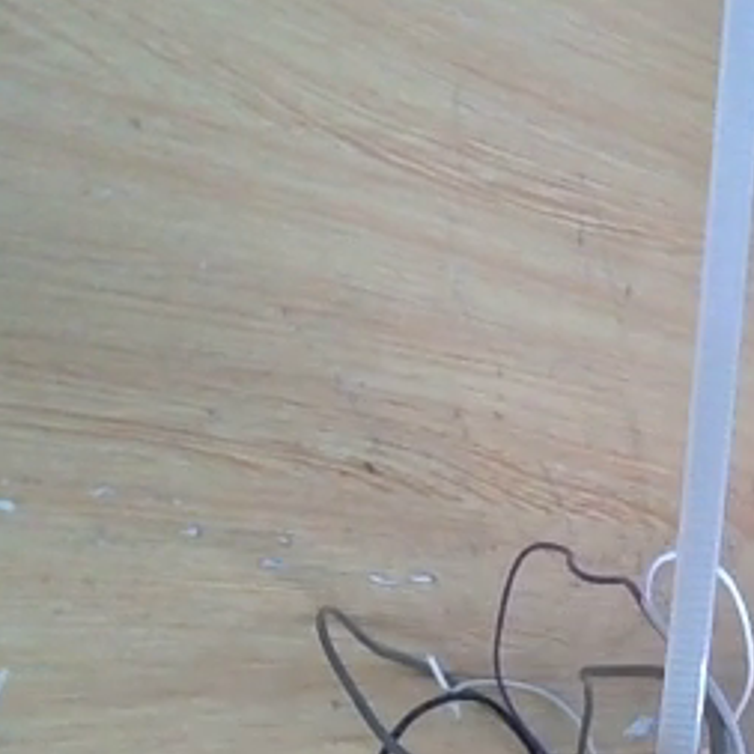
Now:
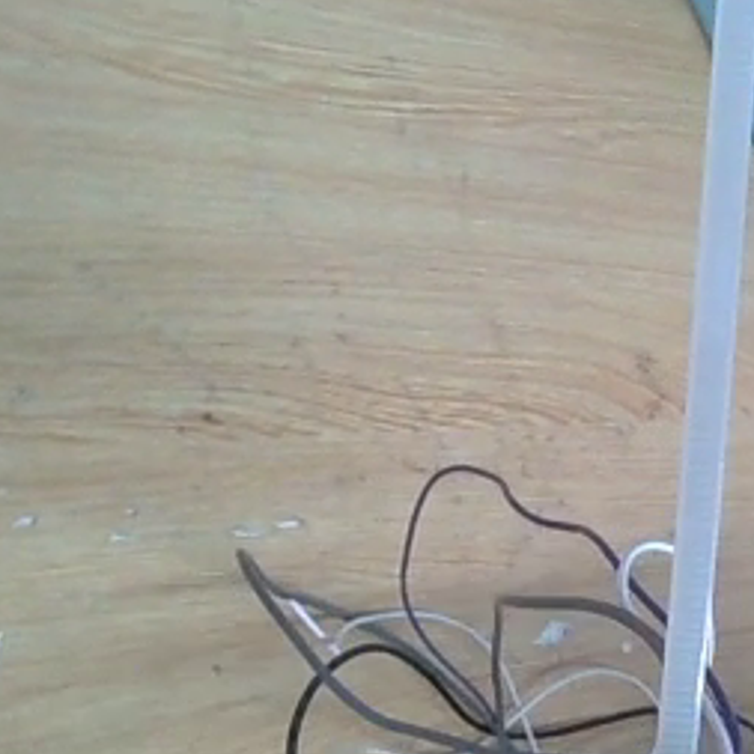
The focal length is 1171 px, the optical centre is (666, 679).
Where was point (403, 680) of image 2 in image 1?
[502, 746]
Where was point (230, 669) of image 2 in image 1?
[346, 705]
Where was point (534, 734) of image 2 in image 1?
out of view
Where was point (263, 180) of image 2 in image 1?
[455, 263]
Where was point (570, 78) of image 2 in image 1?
hidden
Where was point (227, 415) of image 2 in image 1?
[386, 468]
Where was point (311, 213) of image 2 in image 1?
[491, 299]
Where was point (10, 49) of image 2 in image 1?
[261, 111]
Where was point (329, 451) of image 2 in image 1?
[470, 518]
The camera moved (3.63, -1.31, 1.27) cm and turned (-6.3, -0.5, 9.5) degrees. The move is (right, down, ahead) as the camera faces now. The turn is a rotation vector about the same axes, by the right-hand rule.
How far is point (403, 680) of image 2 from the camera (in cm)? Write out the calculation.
Match in image 1: (502, 746)
Lens distortion: small
Without the rotation = (502, 746) rotated by (6.3, 0.5, -9.5) degrees = (515, 643)
Disparity in x = 515 − 403 = 112 px
Pixels from centre = 515 − 666 = -151 px
Depth = (focal length × move right − pixels from centre × move ahead) / disparity = (1171 × 3.63 − (-151) × 1.27) / 112 = (4250.73 − (-191.77)) / 112 = 4442.5 / 112 = 39.7 cm
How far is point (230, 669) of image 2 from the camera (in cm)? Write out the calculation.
Match in image 1: (346, 705)
Lens distortion: small
Without the rotation = (346, 705) rotated by (6.3, 0.5, -9.5) degrees = (355, 628)
Disparity in x = 355 − 230 = 125 px
Pixels from centre = 355 − 666 = -311 px
Depth = (focal length × move right − pixels from centre × move ahead) / disparity = (1171 × 3.63 − (-311) × 1.27) / 125 = (4250.73 − (-394.97)) / 125 = 4645.7 / 125 = 37.2 cm
